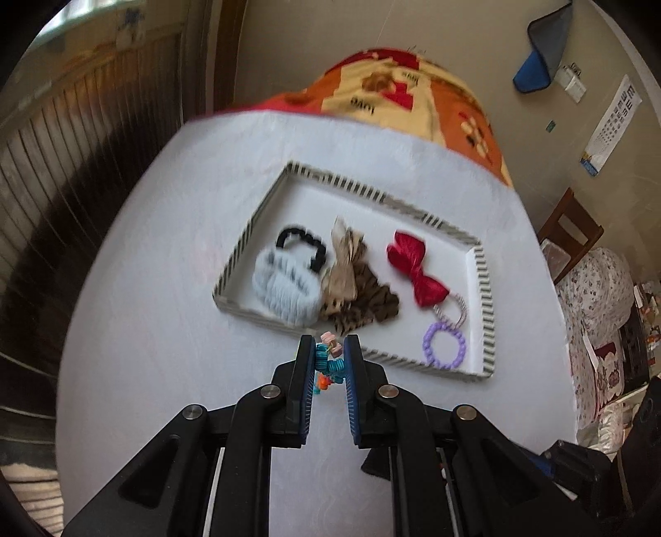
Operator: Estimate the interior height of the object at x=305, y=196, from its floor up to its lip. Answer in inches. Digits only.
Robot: 1.3
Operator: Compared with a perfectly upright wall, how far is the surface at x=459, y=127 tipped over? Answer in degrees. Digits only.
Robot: 75
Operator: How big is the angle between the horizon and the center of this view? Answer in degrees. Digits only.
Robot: 56
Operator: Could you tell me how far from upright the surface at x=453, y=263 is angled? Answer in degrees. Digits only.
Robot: 89
